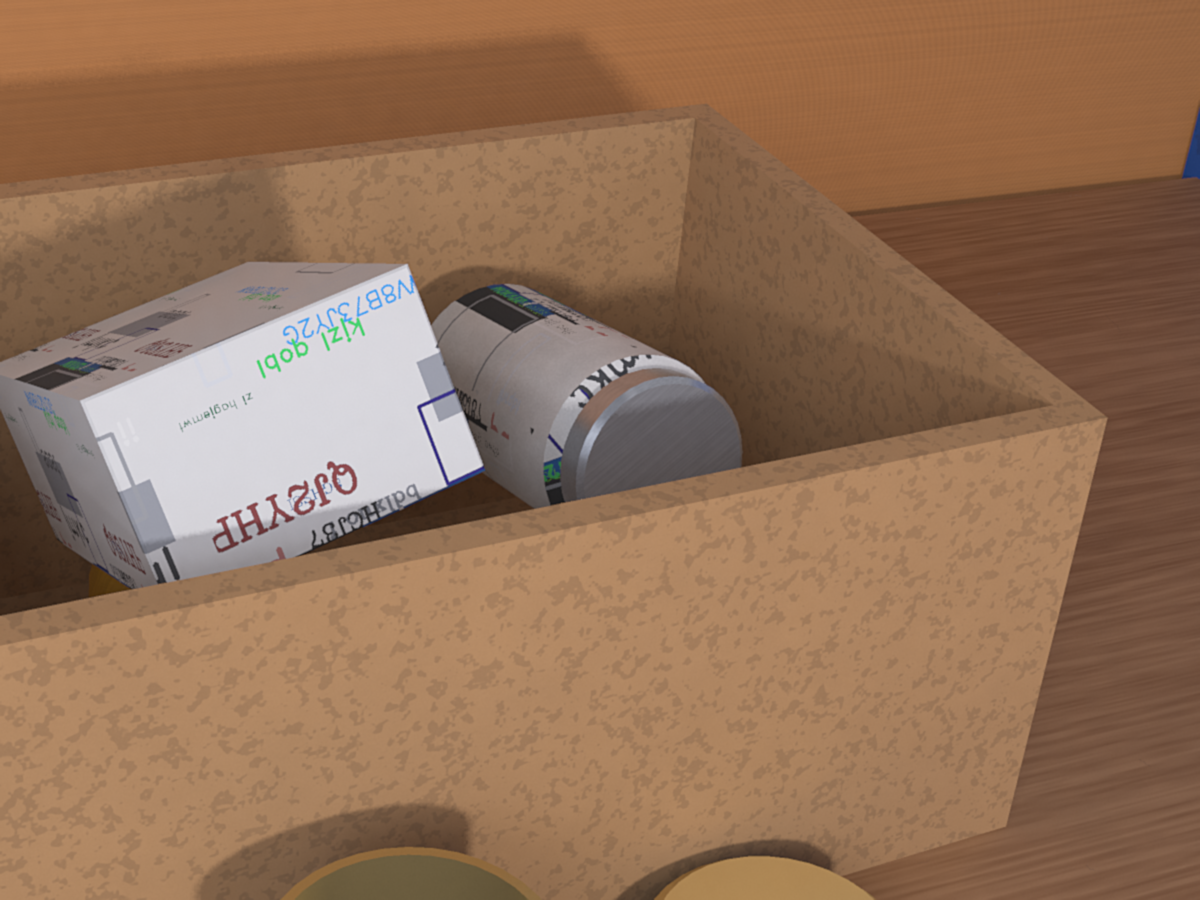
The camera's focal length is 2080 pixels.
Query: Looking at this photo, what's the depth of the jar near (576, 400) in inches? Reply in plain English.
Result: The z-distance from the camera to the jar near (576, 400) is 27.1 inches.
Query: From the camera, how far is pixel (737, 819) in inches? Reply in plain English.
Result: Pixel (737, 819) has a depth from the camera of 26.5 inches.
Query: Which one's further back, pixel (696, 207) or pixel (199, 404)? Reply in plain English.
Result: For pixel (696, 207) versus pixel (199, 404), the deeper object is pixel (696, 207).
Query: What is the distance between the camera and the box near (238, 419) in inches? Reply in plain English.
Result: In camera coordinates, the box near (238, 419) has a depth of 22.7 inches.
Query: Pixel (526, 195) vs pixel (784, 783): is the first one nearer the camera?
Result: Nope.
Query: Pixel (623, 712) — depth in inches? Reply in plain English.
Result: In this image, the depth of pixel (623, 712) is roughly 24.5 inches.
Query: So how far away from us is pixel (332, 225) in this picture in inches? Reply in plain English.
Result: From the viewpoint of this photo, pixel (332, 225) is 30.8 inches away.
